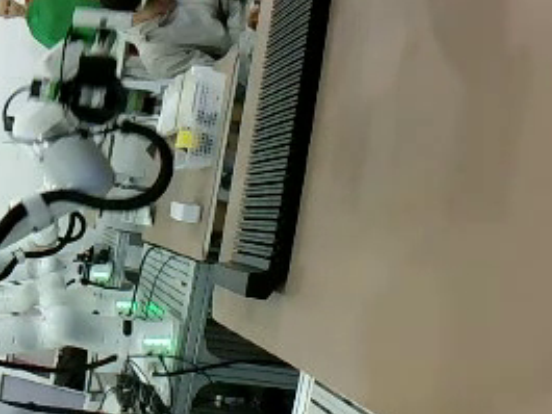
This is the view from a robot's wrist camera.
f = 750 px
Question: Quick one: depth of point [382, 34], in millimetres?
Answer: 769 millimetres.

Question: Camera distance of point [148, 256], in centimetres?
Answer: 286.2 centimetres.

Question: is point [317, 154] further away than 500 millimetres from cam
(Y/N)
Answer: Y.

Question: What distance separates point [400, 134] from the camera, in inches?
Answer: 27.4 inches.

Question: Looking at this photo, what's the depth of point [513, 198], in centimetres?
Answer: 51.4 centimetres.

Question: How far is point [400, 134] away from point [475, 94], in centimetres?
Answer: 12.5 centimetres.

